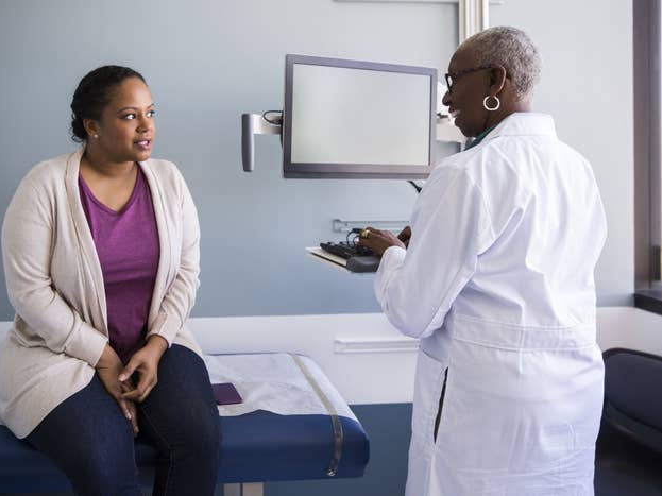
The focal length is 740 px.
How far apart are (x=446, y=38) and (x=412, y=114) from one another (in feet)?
1.74

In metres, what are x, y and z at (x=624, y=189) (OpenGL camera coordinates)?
(1.15, 0.23, -2.89)

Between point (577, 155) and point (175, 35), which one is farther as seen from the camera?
point (175, 35)

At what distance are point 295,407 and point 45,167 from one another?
907 mm

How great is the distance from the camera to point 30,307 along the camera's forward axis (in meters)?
1.79

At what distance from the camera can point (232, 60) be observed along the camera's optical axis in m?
2.64

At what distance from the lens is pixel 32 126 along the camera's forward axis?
8.38 feet

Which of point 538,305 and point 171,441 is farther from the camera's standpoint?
point 171,441

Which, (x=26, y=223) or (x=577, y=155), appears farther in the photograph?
(x=26, y=223)

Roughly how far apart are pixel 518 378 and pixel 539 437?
13 centimetres

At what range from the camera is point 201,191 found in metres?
2.67

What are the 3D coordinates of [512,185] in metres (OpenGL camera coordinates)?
(0.33, 0.11, -1.34)

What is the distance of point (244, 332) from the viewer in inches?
107

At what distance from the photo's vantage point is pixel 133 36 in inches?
101

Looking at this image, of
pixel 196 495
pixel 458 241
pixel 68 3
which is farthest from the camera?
pixel 68 3

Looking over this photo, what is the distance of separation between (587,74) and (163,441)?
6.84 feet

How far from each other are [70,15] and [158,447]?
1.56 m

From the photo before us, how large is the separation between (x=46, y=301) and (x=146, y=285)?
252mm

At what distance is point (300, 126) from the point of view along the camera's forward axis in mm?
2241

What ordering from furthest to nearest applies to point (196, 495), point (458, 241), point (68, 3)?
1. point (68, 3)
2. point (196, 495)
3. point (458, 241)

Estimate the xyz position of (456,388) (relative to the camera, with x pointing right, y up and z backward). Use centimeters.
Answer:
(24, -27, -143)

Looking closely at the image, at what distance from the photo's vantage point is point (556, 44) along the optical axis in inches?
110

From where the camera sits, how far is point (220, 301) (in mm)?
2712
